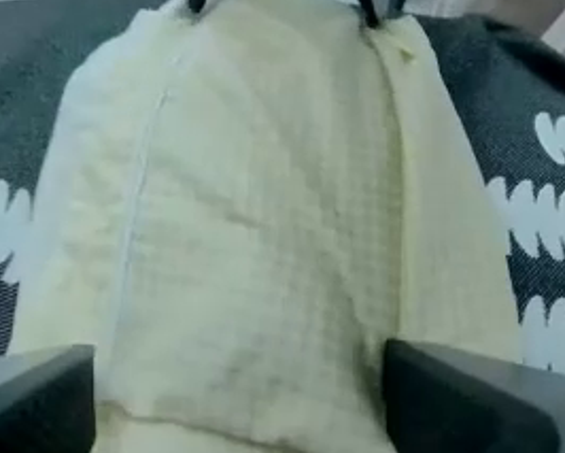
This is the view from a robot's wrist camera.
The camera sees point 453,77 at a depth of 7.8 inches.
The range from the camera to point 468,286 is 4.4 inches.
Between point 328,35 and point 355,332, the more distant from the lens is point 328,35.
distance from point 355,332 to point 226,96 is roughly 3.8 inches
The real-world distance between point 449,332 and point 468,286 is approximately 0.7 inches.
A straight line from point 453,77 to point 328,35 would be 4.6 inches long.
